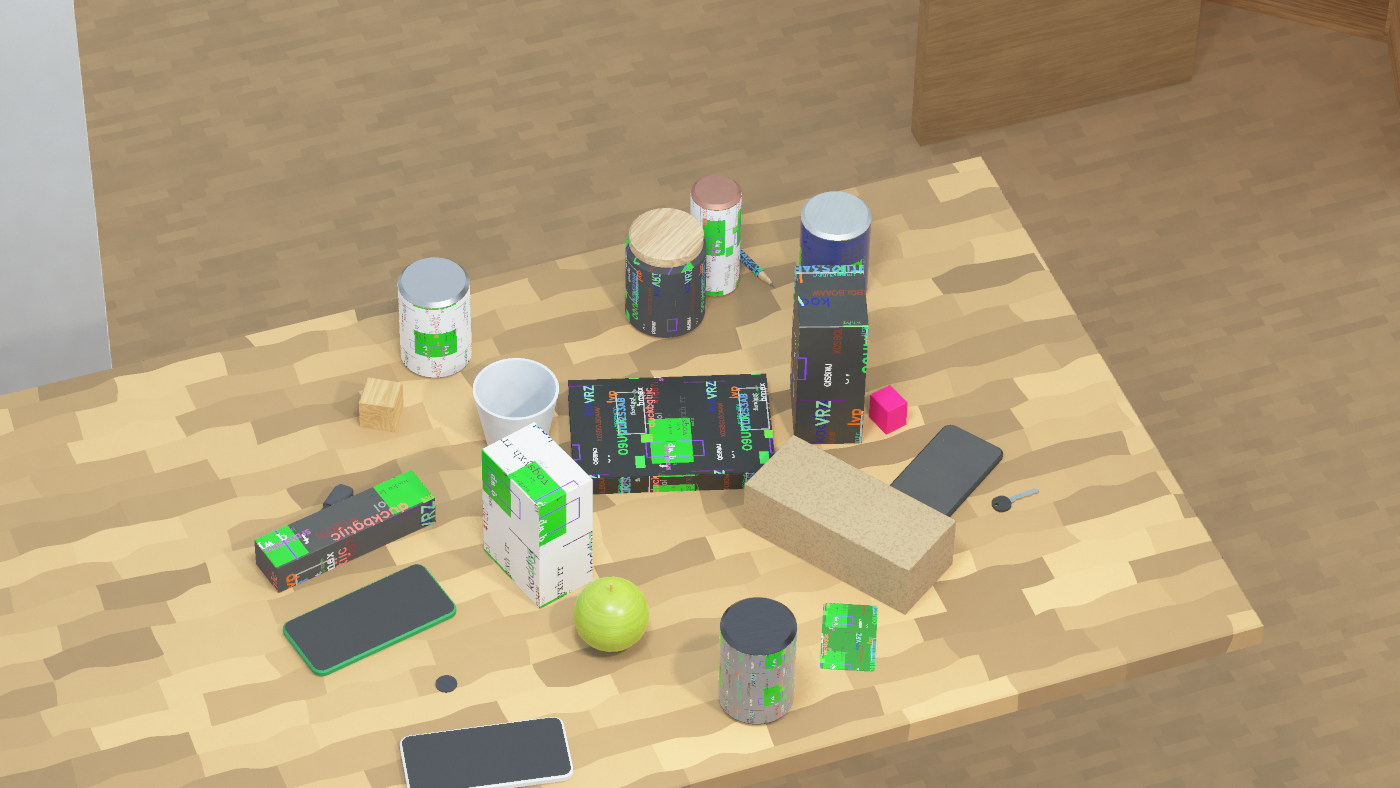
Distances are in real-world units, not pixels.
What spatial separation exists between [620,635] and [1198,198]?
1.85 m

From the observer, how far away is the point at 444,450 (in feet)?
15.52

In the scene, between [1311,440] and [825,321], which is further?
[1311,440]

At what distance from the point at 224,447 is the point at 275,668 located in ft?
1.00

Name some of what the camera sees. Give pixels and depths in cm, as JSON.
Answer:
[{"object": "box", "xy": [849, 524], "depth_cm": 457.8}, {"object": "coin", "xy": [446, 683], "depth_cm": 450.9}]

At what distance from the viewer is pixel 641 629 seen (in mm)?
4516

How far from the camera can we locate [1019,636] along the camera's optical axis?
14.982 ft

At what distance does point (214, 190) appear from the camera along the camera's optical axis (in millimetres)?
6111

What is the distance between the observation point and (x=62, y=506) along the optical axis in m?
4.67

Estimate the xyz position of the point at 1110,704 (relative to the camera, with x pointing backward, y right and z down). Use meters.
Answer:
(-5.515, 0.489, 0.370)

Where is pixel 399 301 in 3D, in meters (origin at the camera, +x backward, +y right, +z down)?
(-4.752, -0.308, -0.095)

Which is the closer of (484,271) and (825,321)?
(825,321)

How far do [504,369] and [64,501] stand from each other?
18.26 inches

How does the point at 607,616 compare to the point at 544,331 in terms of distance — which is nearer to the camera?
the point at 607,616

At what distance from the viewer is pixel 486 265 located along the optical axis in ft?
19.75

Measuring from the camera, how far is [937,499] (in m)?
4.68

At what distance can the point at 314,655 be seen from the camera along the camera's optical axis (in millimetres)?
4523

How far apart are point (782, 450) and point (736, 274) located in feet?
0.99
